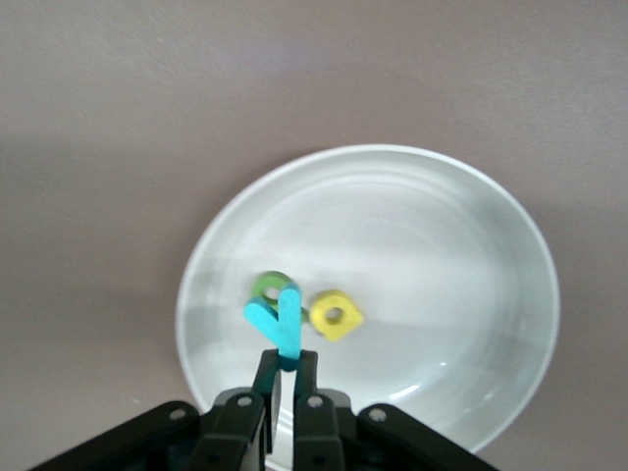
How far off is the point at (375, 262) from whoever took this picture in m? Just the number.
0.210

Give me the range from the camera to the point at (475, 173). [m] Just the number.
0.175

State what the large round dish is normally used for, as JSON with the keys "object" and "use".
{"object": "dish", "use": "holding or serving food"}

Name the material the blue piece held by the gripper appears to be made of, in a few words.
Foam or plastic

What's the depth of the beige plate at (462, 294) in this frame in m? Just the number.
0.215

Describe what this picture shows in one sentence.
A black gripper holds a blue Y-shaped piece over a round white dish that has a yellow piece and a green piece in it, on a plain greyish-brown surface.

